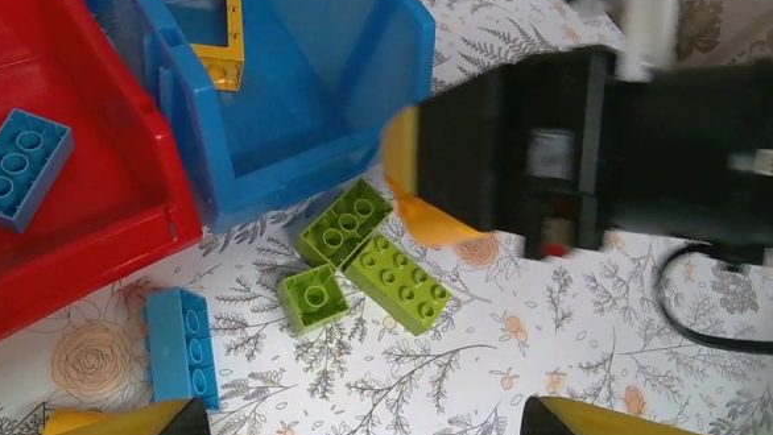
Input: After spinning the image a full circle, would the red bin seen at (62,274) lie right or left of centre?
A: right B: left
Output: B
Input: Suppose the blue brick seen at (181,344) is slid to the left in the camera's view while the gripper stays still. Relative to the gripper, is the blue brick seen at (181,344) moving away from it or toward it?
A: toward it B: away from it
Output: B
